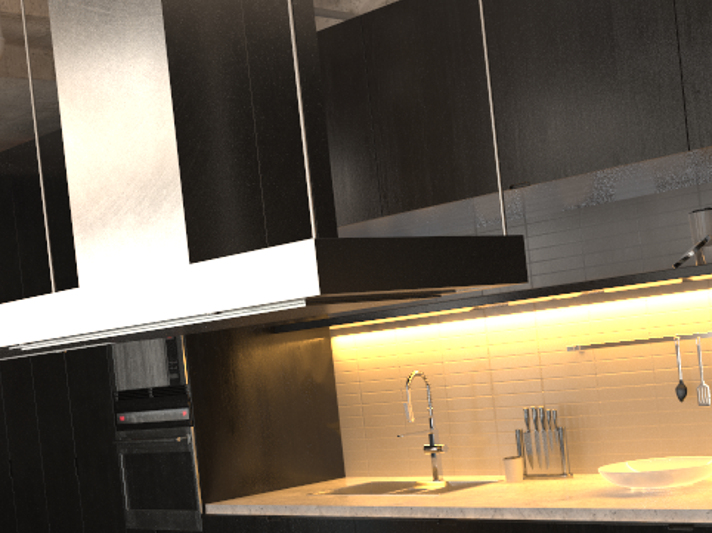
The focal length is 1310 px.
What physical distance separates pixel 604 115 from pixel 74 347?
219 centimetres

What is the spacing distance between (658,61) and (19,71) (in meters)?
3.38

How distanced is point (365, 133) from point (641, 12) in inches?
54.3

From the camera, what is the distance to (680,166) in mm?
4883

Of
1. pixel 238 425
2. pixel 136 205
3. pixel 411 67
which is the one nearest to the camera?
pixel 136 205

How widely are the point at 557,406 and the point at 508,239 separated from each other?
3.82 meters

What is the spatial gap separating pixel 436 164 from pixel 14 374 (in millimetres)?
3509

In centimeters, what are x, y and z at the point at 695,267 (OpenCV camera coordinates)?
(132, 1, 516)

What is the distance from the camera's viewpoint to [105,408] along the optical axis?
702 cm

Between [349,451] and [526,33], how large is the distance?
9.68ft

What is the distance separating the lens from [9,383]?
25.4 ft

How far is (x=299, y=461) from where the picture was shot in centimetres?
694

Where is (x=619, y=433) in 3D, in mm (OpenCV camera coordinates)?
(1191, 754, 5896)

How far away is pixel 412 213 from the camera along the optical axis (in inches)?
216

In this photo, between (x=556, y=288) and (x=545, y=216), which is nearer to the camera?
(x=556, y=288)

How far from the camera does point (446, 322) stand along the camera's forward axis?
662cm

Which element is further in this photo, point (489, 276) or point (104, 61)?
point (104, 61)

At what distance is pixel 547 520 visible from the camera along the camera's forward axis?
495 centimetres

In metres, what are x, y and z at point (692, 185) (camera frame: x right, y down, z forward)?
(1.41, -0.34, 5.60)

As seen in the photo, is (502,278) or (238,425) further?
(238,425)

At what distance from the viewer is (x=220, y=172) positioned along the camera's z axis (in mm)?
2529

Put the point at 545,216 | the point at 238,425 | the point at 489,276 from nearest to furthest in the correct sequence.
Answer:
the point at 489,276 → the point at 545,216 → the point at 238,425

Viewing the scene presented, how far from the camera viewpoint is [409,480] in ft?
21.7
